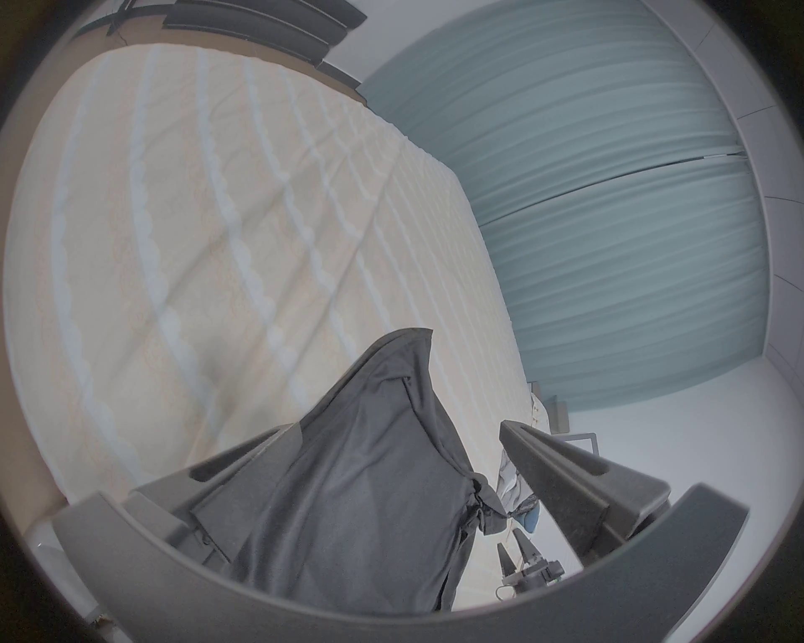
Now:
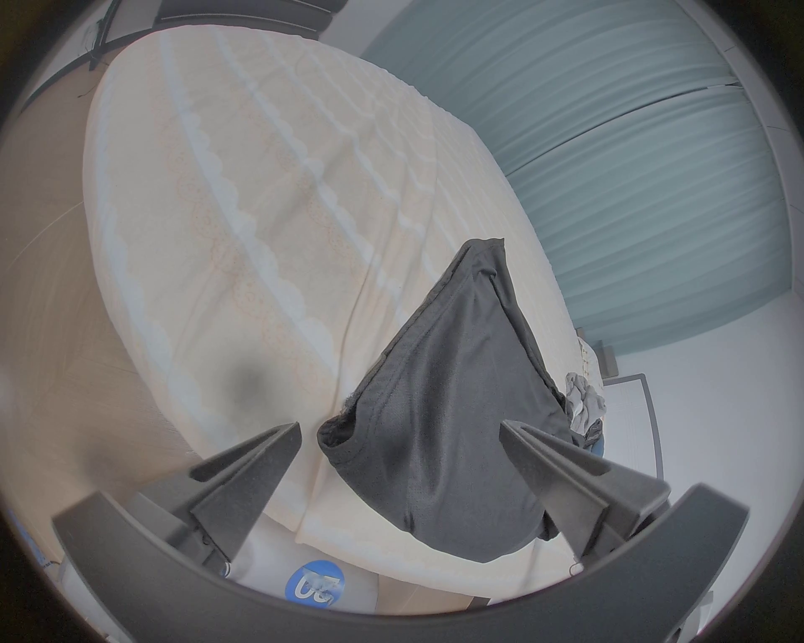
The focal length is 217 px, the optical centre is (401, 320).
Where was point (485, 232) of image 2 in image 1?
[418, 315]
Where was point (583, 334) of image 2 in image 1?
[538, 389]
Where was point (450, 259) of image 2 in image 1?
[339, 375]
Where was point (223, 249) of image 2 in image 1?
[78, 404]
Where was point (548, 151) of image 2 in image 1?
[529, 206]
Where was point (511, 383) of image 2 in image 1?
[404, 497]
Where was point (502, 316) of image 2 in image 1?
[410, 422]
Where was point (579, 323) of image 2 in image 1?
[535, 377]
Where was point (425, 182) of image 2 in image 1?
[331, 270]
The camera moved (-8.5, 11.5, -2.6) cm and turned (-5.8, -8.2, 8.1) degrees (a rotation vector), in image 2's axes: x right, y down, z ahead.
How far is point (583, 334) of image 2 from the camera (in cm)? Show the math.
Same point in image 1: (538, 389)
Lens distortion: too large to triangulate
Depth ≈ 150.5 cm
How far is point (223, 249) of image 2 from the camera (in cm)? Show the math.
Same point in image 1: (78, 404)
Lens distortion: too large to triangulate
Depth ≈ 9.8 cm
